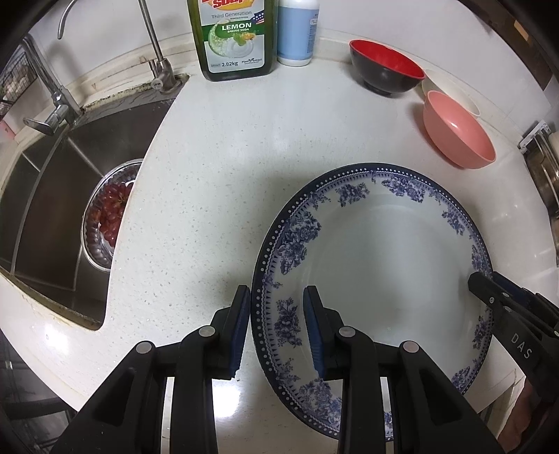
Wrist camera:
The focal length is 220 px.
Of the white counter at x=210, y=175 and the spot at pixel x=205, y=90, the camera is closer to the white counter at x=210, y=175.
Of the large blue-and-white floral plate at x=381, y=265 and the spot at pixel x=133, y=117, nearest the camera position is the large blue-and-white floral plate at x=381, y=265.
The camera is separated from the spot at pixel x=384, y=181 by 14.7 cm.
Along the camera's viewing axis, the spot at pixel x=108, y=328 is 13.4 cm out.
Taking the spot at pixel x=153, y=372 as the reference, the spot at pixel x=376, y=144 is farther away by 14.9 cm.
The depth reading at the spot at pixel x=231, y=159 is 19.0 cm.
